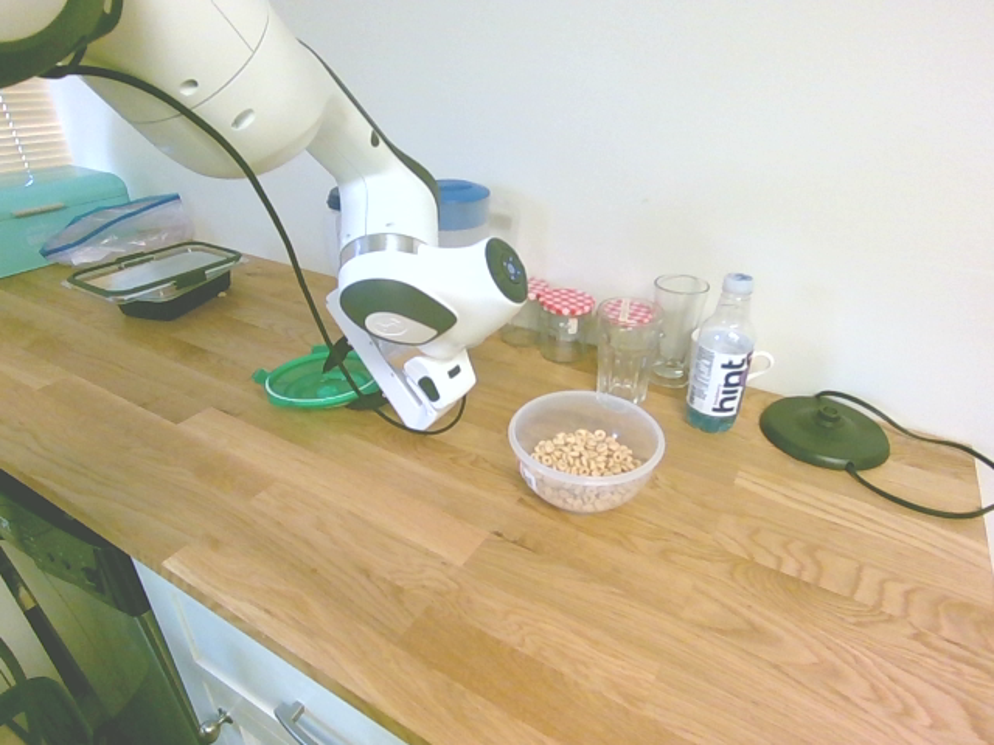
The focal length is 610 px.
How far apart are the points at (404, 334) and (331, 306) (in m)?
0.20
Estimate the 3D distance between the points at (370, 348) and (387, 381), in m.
0.04
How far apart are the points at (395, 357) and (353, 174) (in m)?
0.20
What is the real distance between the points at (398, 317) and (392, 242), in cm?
6.6
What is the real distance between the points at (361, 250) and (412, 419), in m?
0.25
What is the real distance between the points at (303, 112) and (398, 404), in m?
0.41
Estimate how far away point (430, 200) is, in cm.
59.6
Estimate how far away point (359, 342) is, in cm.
72.7
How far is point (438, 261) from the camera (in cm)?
55.1
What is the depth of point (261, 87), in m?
0.34
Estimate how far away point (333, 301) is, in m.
0.72
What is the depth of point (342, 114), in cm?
48.0
